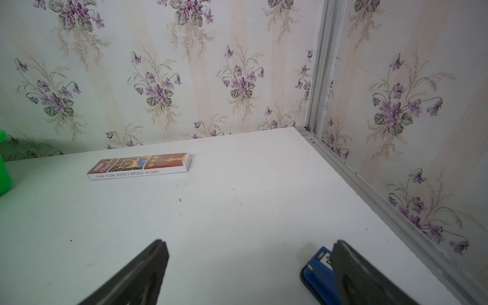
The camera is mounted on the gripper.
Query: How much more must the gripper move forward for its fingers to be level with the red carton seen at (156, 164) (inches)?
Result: 9.4 inches
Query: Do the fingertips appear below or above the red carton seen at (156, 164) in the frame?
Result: below
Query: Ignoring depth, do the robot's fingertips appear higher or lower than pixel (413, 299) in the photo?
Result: higher
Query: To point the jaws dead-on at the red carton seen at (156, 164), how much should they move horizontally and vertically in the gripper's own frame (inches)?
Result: left: 7.3 inches; down: 3.6 inches
